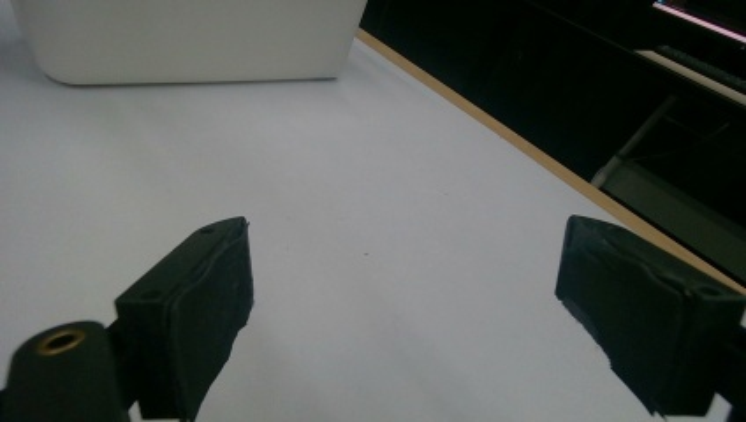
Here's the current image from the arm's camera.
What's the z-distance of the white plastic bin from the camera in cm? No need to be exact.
25 cm
